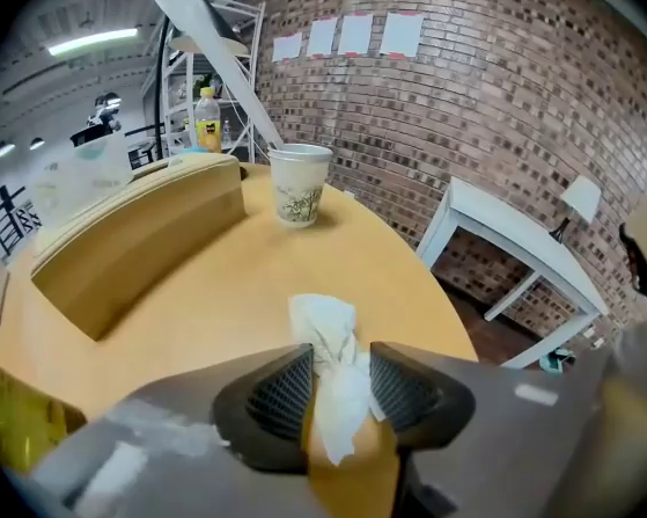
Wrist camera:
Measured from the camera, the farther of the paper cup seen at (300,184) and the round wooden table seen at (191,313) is the paper cup.
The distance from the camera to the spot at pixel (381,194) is 1128 mm.
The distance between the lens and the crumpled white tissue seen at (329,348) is 110 mm.
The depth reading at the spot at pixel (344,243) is 219 mm.
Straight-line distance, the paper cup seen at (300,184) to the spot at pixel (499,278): 1396 mm.
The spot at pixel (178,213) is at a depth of 151 mm.
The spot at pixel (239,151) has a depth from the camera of 1717 mm.
